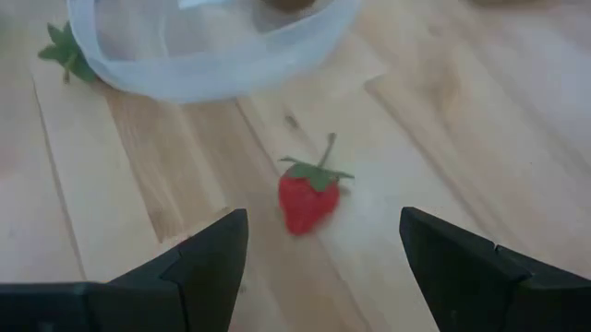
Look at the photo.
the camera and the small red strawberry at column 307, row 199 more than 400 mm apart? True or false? False.
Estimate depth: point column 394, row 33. 207 mm.
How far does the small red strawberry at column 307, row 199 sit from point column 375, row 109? 75 mm.
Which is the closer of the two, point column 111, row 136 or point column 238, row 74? Point column 238, row 74.
